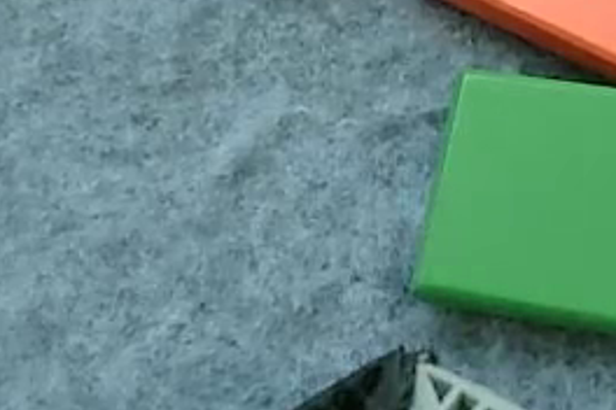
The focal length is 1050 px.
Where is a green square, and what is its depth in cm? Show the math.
Position in the image: (556, 187)
Opposite edges: (534, 317), (569, 82)
Size in the image = √((569 − 534)² + (317 − 82)²) = 238 px
Physical size ≈ 3.5 cm
Depth = focal length × physical size / size in the image = 1050 × 3.5 / 238 = 15.4 cm
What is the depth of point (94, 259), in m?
0.170
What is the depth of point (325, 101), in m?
0.171
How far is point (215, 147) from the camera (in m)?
0.172
